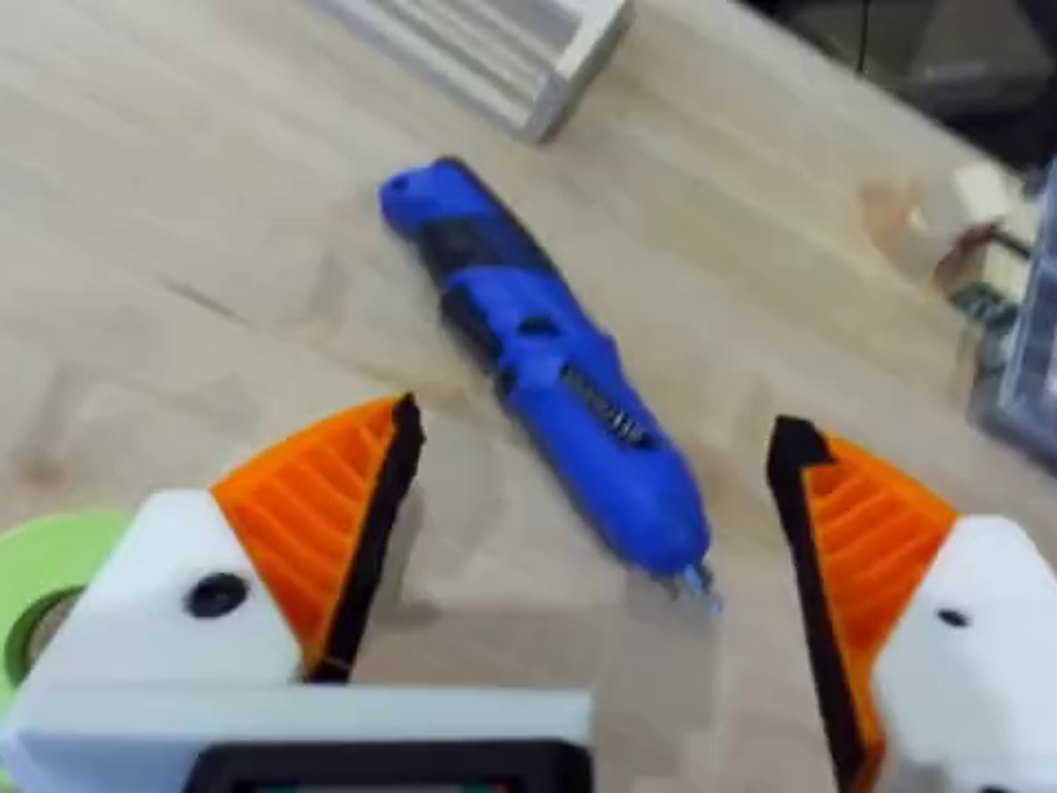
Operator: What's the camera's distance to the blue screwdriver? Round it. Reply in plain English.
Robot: The estimated depth of the blue screwdriver from the camera is 32 cm.
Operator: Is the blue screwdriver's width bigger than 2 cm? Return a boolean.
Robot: True
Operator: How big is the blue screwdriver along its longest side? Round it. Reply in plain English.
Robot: At its longest, the blue screwdriver measures roughly 22 cm.
